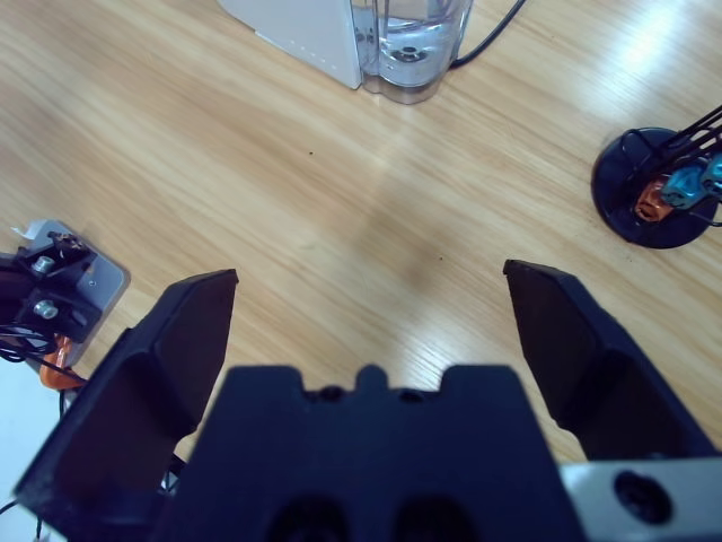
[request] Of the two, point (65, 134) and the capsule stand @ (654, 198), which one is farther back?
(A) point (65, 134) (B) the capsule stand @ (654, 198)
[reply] A
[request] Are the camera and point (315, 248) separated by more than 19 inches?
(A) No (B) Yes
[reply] A
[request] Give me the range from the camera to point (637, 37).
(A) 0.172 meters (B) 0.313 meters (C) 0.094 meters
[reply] B
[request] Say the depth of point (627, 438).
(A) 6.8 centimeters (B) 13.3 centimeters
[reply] A
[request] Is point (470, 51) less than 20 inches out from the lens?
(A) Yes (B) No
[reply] A
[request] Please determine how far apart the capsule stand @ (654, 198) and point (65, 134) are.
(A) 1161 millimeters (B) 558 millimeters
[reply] B
